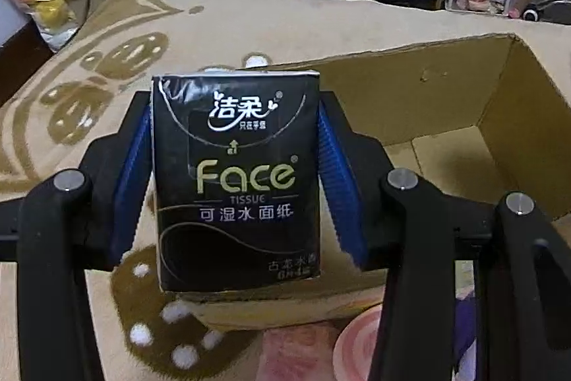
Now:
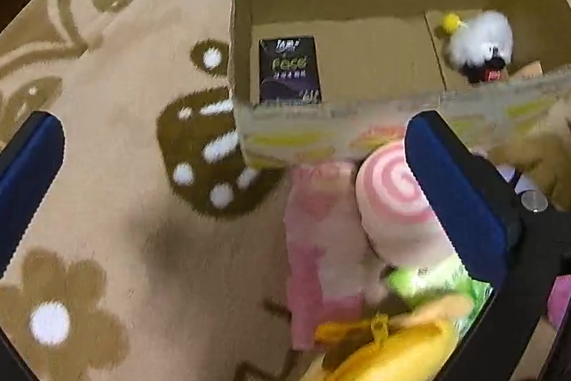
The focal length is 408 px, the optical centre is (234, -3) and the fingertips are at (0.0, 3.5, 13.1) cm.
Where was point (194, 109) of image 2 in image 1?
[151, 266]
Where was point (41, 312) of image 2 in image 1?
out of view
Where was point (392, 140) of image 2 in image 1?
[377, 305]
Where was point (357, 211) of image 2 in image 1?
out of view
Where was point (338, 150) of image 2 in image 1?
[314, 316]
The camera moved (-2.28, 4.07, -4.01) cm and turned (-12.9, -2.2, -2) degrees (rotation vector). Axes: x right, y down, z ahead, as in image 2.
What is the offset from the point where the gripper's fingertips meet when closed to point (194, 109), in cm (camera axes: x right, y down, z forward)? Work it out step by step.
Same point in image 1: (151, 266)
Lens distortion: too large to triangulate
Estimated depth ~ 32.7 cm
Right of the camera ~ -3.3 cm
Down from the camera ~ 9.2 cm
Offset = (right, down, depth) - fingertips = (-3.3, 9.2, 32.7) - (0.0, 3.5, 13.1) = (-3.3, 5.7, 19.6) cm
If I closed now, would that point be between the fingertips? no
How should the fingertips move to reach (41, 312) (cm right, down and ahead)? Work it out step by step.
Same point in image 1: out of view, so can't triangulate
Estimated depth ~ 20.8 cm
Right of the camera ~ -14.4 cm
Down from the camera ~ 23.4 cm
Offset = (right, down, depth) - fingertips = (-14.4, 23.4, 20.8) - (0.0, 3.5, 13.1) = (-14.4, 19.9, 7.7) cm
If I closed now, would that point be between the fingertips? no
